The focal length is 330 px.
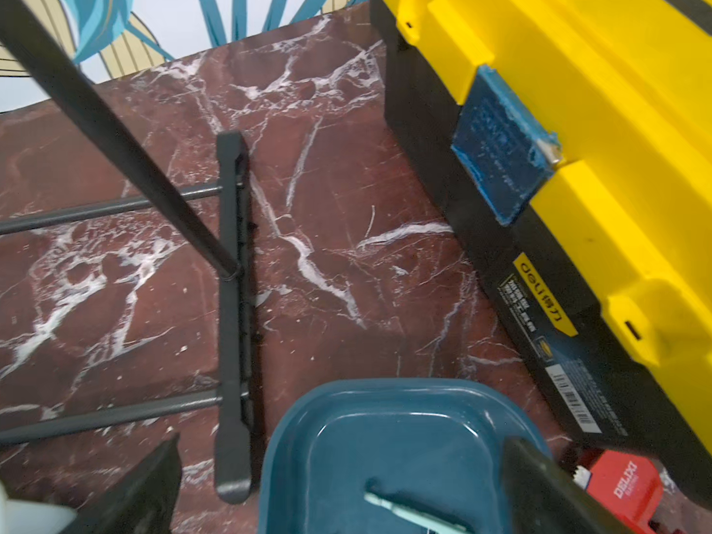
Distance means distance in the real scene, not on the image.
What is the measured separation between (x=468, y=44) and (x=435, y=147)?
3.41 inches

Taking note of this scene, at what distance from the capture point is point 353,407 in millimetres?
248

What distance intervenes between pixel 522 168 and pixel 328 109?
0.270 metres

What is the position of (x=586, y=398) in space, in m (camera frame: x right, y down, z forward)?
(0.141, 0.075, 0.208)

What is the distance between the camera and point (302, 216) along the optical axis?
325mm

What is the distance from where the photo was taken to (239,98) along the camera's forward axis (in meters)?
0.389

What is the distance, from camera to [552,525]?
78 mm

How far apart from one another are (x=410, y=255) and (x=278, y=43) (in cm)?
32.5

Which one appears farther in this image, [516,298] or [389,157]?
[389,157]

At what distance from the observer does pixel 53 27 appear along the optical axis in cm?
36.5

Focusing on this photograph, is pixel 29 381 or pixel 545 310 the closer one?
pixel 545 310

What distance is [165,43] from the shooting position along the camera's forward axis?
42.0 cm

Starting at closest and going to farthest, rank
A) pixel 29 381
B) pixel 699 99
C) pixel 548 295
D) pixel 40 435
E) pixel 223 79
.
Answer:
pixel 699 99
pixel 548 295
pixel 40 435
pixel 29 381
pixel 223 79

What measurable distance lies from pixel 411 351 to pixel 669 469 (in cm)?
15.5

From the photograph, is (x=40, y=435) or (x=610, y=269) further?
(x=40, y=435)

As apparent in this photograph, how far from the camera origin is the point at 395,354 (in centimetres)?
27.5

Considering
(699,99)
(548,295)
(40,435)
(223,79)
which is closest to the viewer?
(699,99)

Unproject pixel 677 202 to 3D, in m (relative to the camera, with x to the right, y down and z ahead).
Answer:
(0.115, -0.022, 0.123)

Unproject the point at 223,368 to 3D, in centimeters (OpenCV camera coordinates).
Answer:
(-9.8, 7.0, 23.6)

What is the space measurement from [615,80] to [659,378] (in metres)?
0.113

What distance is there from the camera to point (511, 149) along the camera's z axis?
0.562 ft

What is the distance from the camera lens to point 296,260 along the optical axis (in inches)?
12.12

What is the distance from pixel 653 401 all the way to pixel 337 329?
198mm
